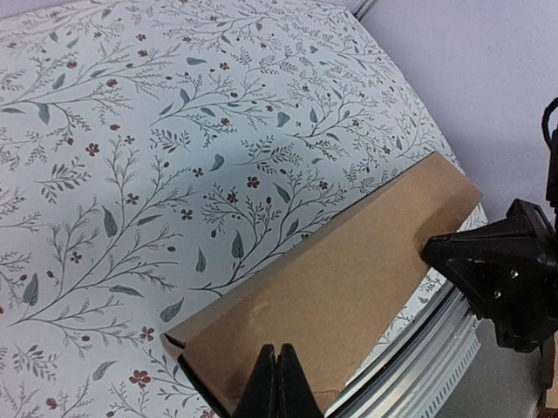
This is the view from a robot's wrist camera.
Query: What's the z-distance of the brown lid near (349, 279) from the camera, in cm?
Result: about 14.9 centimetres
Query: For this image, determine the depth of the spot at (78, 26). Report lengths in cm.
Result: about 33.7 centimetres
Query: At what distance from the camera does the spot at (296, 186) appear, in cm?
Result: about 38.9 centimetres
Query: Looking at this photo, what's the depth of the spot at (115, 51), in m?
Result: about 0.349 metres
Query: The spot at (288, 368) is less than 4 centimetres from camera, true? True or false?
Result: false
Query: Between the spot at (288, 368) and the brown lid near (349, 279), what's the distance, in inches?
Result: about 3.2 inches
